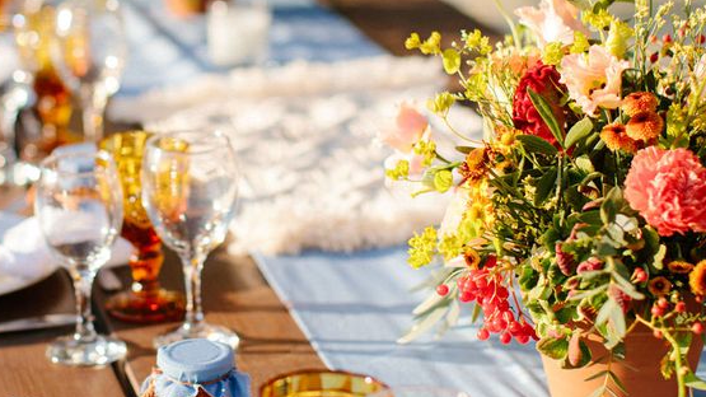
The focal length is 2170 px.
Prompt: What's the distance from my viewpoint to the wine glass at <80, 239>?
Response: 1.7 meters

